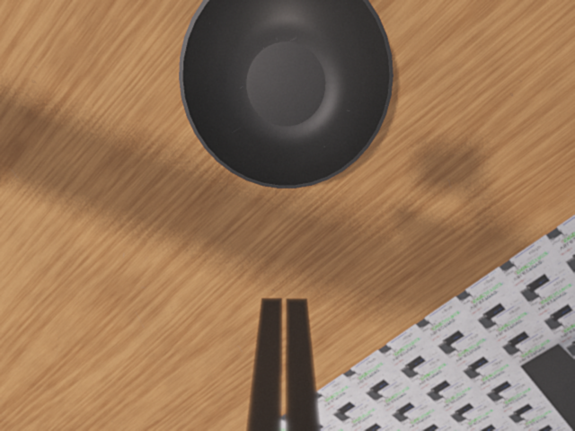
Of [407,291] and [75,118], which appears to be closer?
[75,118]

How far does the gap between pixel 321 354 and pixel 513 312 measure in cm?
113.3

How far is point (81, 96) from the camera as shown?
31.3cm

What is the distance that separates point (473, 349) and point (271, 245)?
1.267 meters

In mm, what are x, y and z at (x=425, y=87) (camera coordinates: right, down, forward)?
(126, -117, 313)

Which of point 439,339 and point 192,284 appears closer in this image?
point 192,284

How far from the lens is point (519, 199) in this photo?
13.95 inches

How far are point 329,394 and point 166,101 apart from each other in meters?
1.375

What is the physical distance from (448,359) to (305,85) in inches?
53.27

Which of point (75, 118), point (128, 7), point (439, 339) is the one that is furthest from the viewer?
point (439, 339)

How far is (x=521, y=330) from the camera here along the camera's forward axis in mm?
1267

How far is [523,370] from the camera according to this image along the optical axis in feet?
4.288

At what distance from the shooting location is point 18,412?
18.18 inches

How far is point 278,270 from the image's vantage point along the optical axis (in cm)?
38.3

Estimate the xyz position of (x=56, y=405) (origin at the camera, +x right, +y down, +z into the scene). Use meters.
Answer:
(-0.309, 0.254, 0.457)

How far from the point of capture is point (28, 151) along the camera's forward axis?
0.331 m

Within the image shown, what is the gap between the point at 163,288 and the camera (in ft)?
1.282

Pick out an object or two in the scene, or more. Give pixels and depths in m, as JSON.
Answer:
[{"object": "bowl", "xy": [286, 86], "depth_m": 0.308}]
